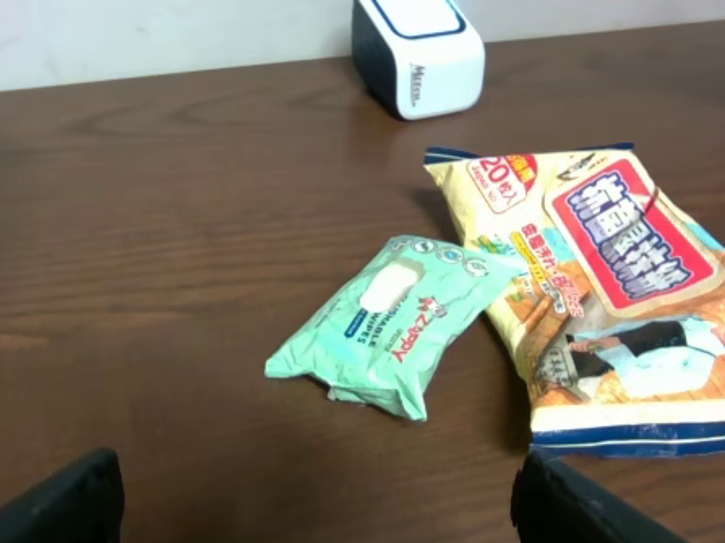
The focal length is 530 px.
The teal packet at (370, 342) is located 154 mm from the end effector's fingertips.
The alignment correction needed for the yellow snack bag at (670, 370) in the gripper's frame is 142 mm to the right and 47 mm down.
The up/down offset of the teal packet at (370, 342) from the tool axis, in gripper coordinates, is 57 mm down.
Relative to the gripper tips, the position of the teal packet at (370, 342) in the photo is higher.
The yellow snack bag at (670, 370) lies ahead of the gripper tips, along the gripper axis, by 103 mm.
